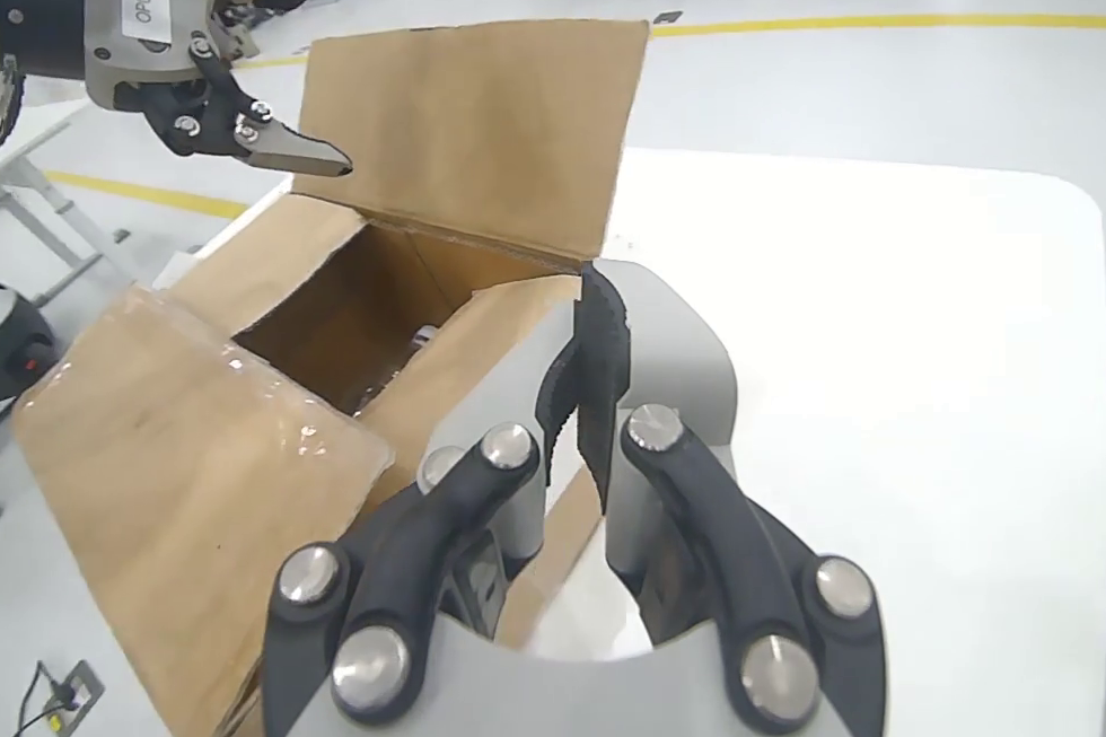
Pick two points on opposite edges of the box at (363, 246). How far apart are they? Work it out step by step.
True size ≈ 34.6 cm
Edges: (111, 627), (513, 21)
Size in the image = √((513 - 111)² + (627 - 21)²) = 727 px
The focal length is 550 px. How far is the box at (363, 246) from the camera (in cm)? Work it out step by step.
Depth = focal length × true size / size in the image = 550 × 34.6 / 727 = 26.2 cm
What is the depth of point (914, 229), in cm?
44.6
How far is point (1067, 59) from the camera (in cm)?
153.1
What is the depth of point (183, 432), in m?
0.257
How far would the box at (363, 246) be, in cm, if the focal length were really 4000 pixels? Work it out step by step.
Depth = focal length × true size / size in the image = 4000 × 34.6 / 727 = 190.4 cm
